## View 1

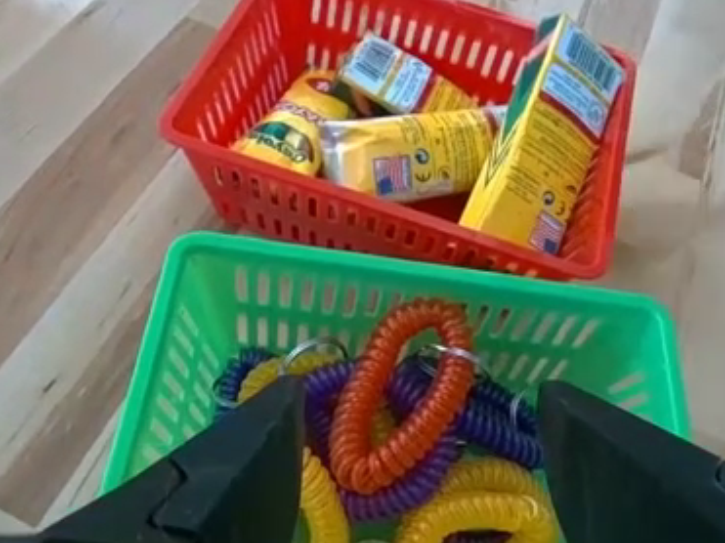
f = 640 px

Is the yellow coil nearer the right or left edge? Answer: Right.
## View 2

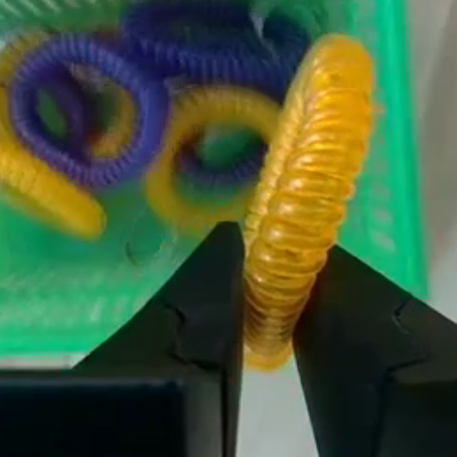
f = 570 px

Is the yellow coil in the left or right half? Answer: Right.
